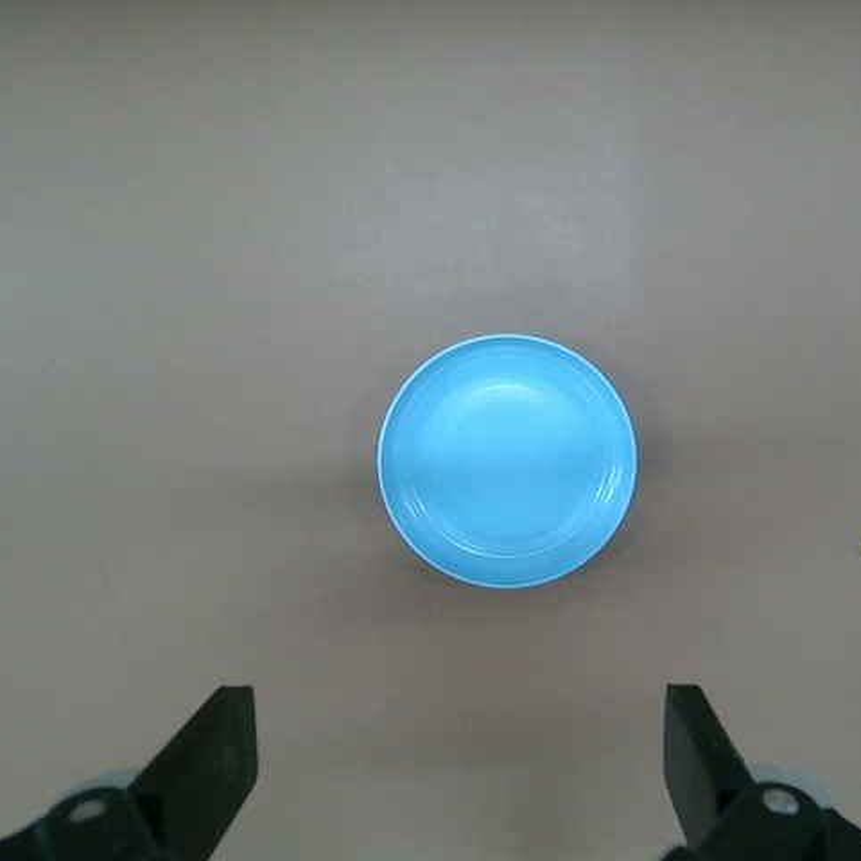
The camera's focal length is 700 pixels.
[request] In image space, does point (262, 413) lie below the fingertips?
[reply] no
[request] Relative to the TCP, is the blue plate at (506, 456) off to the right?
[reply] yes
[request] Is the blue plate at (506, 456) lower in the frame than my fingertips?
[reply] no
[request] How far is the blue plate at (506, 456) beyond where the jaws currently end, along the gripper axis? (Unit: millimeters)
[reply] 387 mm
